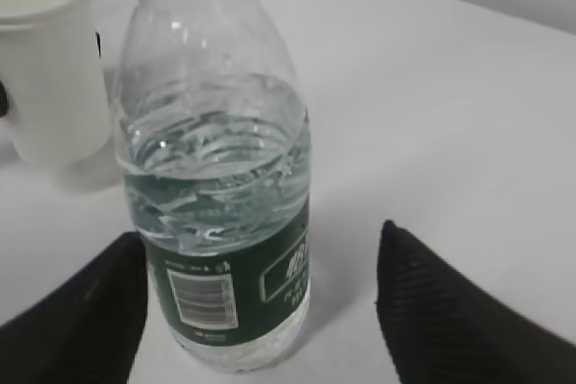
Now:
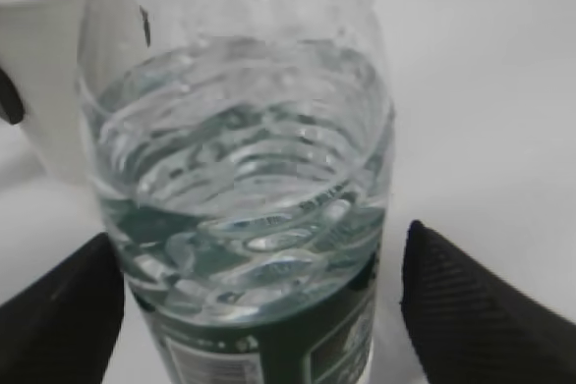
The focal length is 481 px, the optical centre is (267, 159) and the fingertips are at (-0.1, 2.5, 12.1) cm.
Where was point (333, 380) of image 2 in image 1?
[280, 299]
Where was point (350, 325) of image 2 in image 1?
[289, 258]
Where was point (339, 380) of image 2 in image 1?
[285, 300]
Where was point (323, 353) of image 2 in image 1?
[272, 276]
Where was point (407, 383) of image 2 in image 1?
[335, 310]
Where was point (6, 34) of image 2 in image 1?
[2, 51]
